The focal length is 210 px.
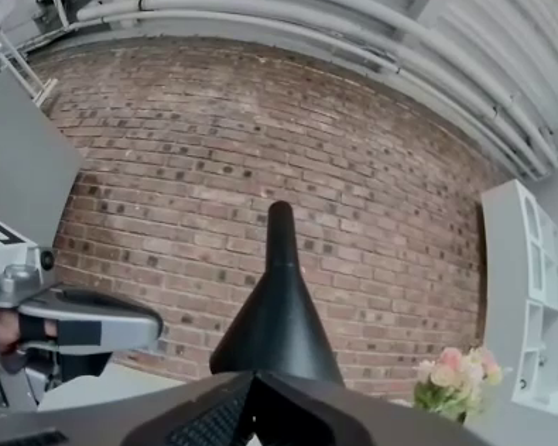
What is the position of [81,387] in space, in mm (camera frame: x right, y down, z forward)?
(-562, 446, 341)

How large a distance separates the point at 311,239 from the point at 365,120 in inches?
30.86

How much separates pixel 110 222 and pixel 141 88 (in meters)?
0.737

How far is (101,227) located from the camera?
2.201 feet

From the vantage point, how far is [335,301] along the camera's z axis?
785mm

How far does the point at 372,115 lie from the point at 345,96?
0.599 feet

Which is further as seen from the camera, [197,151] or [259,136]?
[259,136]

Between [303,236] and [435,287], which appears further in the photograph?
[435,287]

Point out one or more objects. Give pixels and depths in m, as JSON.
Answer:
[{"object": "lamp", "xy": [280, 305], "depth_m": 0.214}]

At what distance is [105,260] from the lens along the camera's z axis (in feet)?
2.096

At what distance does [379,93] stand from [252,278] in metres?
1.390

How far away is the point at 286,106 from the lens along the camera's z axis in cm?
103.0

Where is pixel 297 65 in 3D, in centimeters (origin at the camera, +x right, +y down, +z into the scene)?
(12.3, -94.4, 117.5)

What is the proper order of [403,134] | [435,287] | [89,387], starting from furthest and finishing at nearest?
[403,134], [435,287], [89,387]

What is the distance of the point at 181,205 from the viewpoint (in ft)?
2.512

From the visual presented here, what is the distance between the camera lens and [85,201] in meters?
0.686

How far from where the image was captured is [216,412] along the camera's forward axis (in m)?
0.059

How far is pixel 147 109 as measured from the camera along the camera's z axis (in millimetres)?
874
